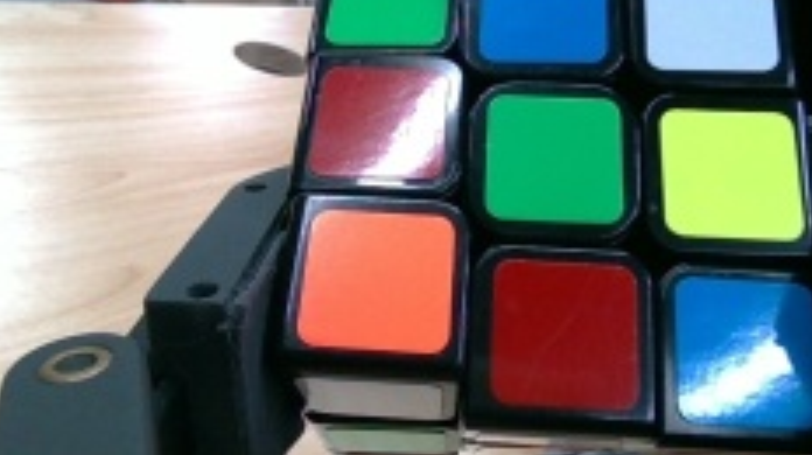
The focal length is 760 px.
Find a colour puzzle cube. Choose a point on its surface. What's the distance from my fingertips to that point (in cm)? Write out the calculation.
Where the fingertips would meet: at (525, 220), depth ≈ 11.2 cm
Colour puzzle cube: at (554, 197), depth ≈ 8.8 cm
Ahead = object depth - fingertip depth = 8.8 - 11.2 = -2.4 cm
Right of the fingertips ≈ 0.1 cm
Down from the fingertips ≈ -0.3 cm
Distance = √(ahead² + right² + down²) = √((-2.4)² + 0.1² + (-0.3)²) = 2.4 cm
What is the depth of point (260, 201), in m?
0.094
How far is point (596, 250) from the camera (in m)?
0.086
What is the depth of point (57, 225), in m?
0.286
